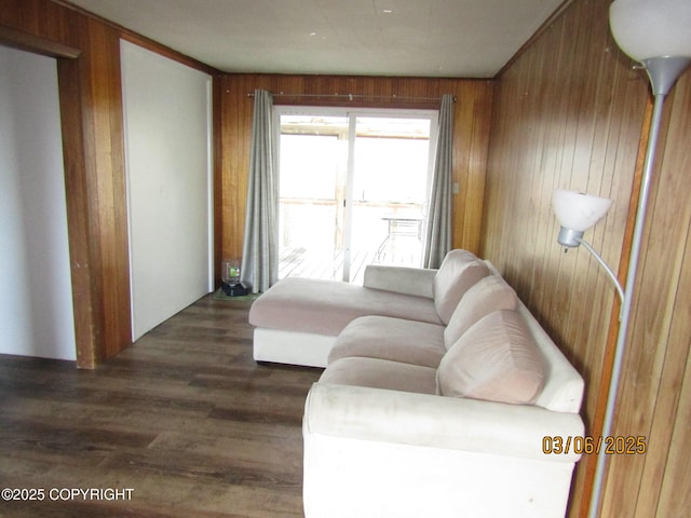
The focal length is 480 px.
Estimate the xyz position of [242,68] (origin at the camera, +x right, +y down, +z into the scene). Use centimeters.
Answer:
(-104, -193, 481)

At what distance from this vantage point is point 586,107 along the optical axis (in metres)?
2.14

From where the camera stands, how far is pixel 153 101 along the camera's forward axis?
151 inches

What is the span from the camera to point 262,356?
3.38 m

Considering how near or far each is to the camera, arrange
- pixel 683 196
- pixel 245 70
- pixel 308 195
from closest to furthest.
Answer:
pixel 683 196 < pixel 245 70 < pixel 308 195

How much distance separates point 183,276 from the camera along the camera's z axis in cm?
458

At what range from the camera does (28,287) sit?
3.36 metres

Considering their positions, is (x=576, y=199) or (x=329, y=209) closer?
(x=576, y=199)

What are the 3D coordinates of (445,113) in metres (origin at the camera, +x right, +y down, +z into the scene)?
(1.00, -1.45, 4.77)

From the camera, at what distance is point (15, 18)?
2.54 meters

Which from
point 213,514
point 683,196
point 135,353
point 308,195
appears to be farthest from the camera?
point 308,195

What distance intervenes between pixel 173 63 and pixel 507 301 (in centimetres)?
345

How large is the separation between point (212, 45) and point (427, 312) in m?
2.75

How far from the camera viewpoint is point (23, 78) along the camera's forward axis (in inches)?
121

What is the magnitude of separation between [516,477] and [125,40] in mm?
3653

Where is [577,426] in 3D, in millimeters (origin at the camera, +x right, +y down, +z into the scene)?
(775, 562, 1592)

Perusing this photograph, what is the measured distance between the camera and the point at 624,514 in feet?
5.27

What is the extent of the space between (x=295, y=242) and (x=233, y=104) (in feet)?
6.84

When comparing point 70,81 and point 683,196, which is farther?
point 70,81

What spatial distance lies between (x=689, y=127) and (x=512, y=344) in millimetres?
897

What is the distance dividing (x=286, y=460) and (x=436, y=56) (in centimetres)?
326

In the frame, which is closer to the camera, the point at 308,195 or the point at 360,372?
the point at 360,372

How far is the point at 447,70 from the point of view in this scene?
175 inches
